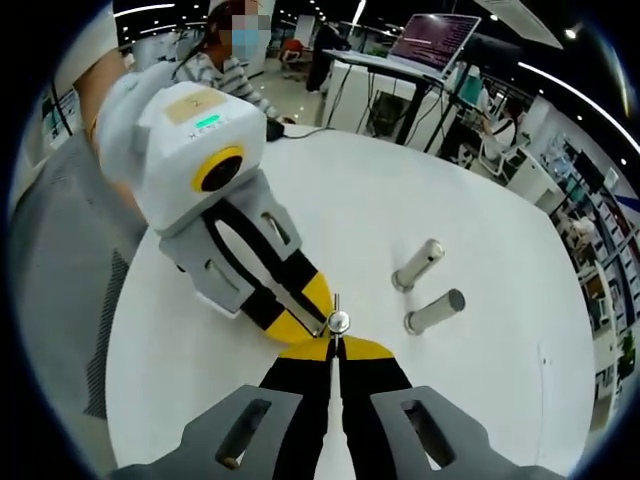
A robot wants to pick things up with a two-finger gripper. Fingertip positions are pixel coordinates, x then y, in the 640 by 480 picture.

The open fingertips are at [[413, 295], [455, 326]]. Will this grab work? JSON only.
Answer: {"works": true}

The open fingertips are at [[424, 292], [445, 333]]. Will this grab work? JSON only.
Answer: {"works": true}

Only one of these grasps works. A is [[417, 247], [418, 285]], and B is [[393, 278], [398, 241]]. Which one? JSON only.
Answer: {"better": "A", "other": "slips"}

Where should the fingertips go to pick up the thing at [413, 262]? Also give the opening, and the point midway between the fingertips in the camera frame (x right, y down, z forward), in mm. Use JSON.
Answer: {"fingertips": [[404, 248], [433, 280]], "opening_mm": 41, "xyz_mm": [83, 19, 185]}

